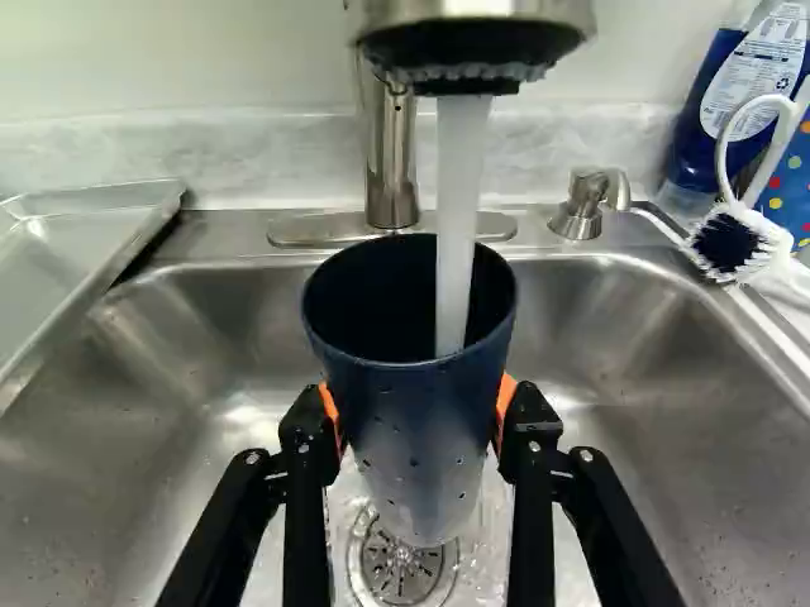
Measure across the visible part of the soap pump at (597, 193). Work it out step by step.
Actual span ~ 7.0 cm
Opposite edges: (577, 239), (610, 167)
Span in the image = sqrt((610 - 577)**2 + (239 - 167)**2) = 79 px
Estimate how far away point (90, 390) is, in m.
0.247
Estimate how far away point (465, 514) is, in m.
0.142
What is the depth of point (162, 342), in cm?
30.0
